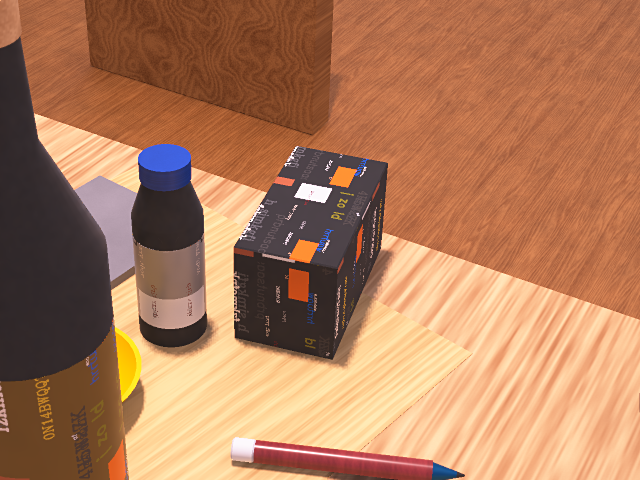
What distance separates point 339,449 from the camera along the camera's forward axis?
24.27 inches

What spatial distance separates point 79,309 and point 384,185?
1.104ft

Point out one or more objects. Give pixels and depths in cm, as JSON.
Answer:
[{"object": "marker", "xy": [339, 460], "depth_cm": 61.0}, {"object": "bottle", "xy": [169, 249], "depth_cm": 65.2}]

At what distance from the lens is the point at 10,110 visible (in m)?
0.41

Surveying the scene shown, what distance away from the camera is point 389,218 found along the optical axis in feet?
6.26

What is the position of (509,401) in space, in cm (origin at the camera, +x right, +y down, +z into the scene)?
(11.3, 9.6, 66.9)

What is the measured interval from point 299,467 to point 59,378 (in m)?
0.20

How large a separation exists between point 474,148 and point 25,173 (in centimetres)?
173.4

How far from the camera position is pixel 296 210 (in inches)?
27.38

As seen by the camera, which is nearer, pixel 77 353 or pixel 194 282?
pixel 77 353

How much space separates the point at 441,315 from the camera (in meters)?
0.73

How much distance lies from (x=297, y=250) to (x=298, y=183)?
7.2 centimetres

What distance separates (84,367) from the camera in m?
0.47

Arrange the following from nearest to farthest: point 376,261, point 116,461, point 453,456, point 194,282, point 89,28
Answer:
point 116,461 < point 453,456 < point 194,282 < point 376,261 < point 89,28

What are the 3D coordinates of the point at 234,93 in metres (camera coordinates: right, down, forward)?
(-0.164, -0.281, 2.160)

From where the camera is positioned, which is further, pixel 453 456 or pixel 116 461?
pixel 453 456

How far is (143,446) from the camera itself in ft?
2.06

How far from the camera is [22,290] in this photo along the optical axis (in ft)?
1.41
